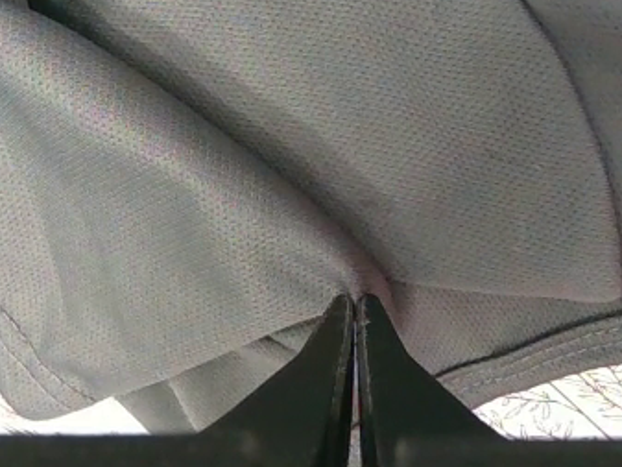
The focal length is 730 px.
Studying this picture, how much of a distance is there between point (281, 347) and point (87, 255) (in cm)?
4.8

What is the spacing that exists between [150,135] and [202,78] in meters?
0.016

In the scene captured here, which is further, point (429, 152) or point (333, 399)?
point (429, 152)

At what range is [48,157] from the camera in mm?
152

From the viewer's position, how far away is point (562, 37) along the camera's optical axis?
0.378 ft

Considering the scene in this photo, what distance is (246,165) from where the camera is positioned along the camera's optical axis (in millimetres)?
144

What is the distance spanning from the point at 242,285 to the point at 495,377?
0.211ft

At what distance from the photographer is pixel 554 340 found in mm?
156

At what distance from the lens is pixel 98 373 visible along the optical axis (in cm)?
18.1

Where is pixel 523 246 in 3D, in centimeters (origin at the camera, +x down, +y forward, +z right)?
(0.2, 13.7, 4.1)

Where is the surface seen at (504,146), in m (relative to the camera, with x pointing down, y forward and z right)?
(-0.016, 0.128, 0.035)

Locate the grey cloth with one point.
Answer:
(325, 98)

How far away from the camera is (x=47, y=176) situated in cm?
15.5

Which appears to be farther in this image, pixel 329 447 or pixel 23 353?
pixel 23 353

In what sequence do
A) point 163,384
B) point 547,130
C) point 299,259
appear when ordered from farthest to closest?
1. point 163,384
2. point 299,259
3. point 547,130

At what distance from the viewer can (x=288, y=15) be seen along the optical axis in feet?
0.437

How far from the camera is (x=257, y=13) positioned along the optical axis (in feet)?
0.444

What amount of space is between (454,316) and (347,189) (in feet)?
0.135
